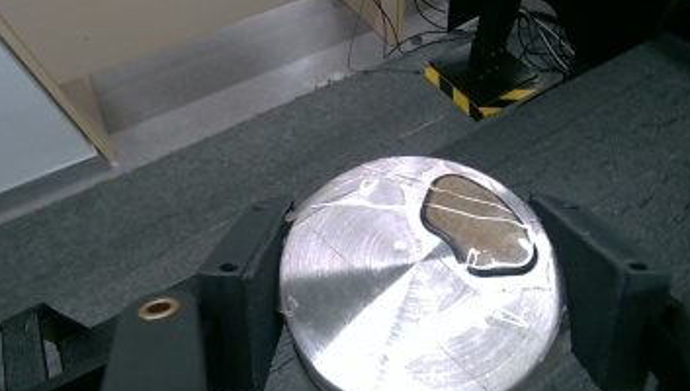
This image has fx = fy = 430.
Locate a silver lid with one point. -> (421, 292)
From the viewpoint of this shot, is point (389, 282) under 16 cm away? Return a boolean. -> true
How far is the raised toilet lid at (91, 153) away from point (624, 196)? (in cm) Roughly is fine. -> not in the image
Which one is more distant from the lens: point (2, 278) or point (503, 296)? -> point (2, 278)
